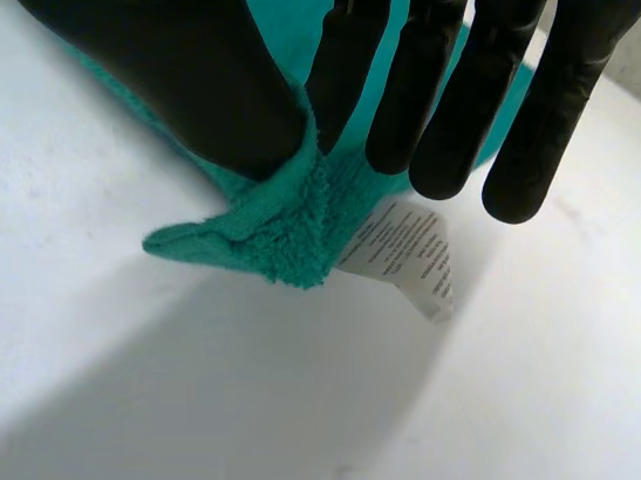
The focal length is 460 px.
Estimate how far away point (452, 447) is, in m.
0.148
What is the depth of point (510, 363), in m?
0.179
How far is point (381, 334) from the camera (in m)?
0.163
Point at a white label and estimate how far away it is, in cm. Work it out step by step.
Location: (404, 254)
Endpoints: (361, 227), (452, 277)
Apparent span = sqrt((452 - 361)^2 + (277 - 227)^2) = 104 px
Real span ≈ 4.4 cm
Depth = focal length * real span / apparent span = 460 * 4.4 / 104 = 19.5 cm
